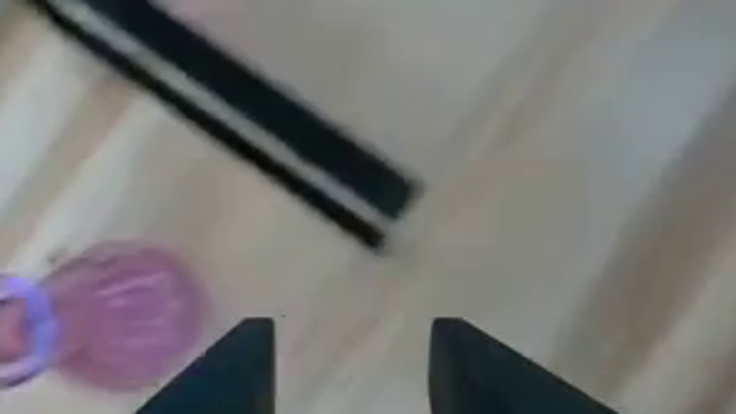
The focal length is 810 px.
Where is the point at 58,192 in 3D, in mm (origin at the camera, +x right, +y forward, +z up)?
(-153, 385, 7)

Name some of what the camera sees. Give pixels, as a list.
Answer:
- slender pink glass bottle vase [87,313]

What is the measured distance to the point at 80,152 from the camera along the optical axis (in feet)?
1.269

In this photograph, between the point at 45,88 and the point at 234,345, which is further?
the point at 45,88

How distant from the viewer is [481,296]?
378 mm

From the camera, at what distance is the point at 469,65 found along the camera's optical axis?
23.9cm

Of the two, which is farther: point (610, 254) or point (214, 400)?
point (610, 254)

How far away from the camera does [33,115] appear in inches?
15.32

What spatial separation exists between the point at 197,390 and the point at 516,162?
1.043ft

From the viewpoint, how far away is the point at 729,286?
0.377 m

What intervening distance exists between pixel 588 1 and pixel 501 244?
12.3 centimetres

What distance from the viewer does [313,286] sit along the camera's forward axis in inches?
14.89

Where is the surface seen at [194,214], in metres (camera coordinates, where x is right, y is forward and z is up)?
(-0.084, 0.383, -0.004)

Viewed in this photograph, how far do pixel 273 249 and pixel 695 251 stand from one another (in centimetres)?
19.3

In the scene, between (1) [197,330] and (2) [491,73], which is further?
(1) [197,330]

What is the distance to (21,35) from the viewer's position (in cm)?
39.4

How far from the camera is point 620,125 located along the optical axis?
1.263 feet

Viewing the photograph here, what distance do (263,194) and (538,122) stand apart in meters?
0.134
